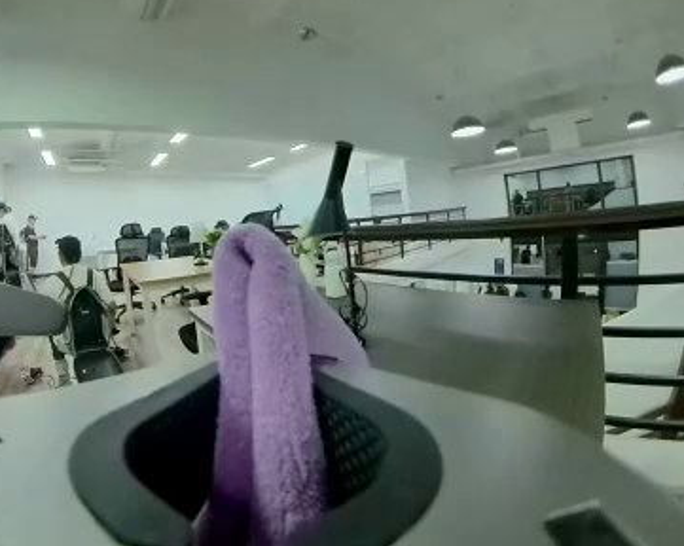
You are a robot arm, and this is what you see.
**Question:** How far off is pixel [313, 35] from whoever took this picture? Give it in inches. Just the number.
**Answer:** 86.4

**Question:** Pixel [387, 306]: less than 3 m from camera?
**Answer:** yes

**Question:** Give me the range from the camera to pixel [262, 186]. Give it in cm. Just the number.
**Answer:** 633.3

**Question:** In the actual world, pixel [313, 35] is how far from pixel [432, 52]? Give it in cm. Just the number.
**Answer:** 209.4

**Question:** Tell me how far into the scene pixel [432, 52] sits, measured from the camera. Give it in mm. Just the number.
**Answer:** 3335

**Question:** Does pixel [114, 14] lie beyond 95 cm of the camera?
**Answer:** yes

